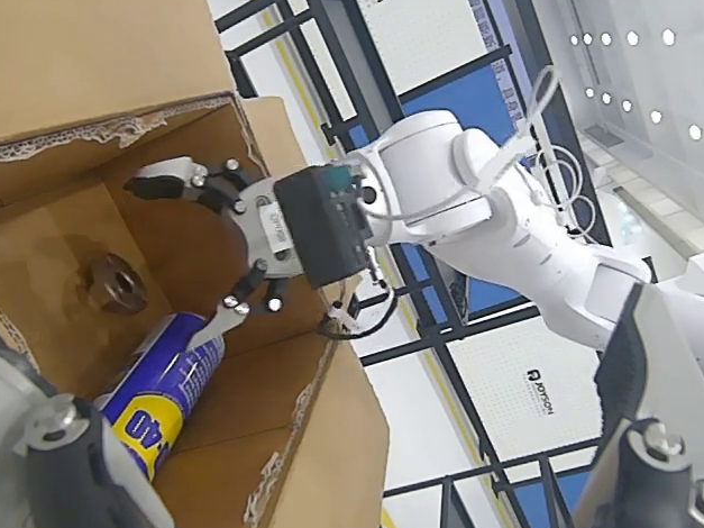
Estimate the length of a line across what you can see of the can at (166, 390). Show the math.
True size ≈ 5.7 cm
Edge pixels: (133, 363), (192, 411)
Apparent size = √((192 − 133)² + (411 − 363)²) = 76 px
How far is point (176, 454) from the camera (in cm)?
38.2
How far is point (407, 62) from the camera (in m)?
3.016
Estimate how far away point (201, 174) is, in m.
0.368
